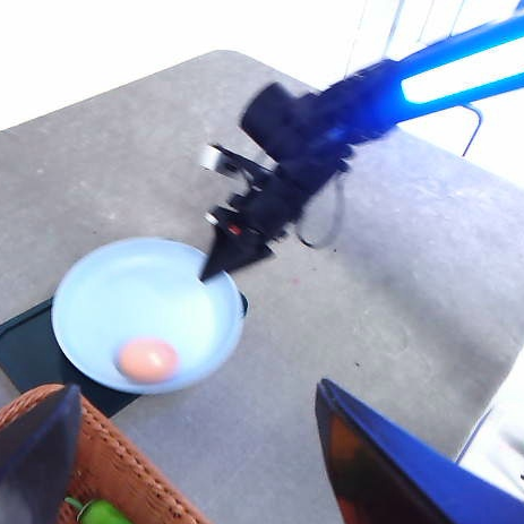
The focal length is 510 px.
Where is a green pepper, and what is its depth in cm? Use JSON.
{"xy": [102, 521], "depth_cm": 40.8}
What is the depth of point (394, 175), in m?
0.88
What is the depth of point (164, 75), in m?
1.06
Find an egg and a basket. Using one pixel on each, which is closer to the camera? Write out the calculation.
Egg: pixel (147, 359), depth: about 54.2 cm
Basket: pixel (112, 470), depth: about 44.0 cm
Compare the depths: 44.0 < 54.2
Closer to the camera: basket
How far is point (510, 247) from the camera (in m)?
0.77
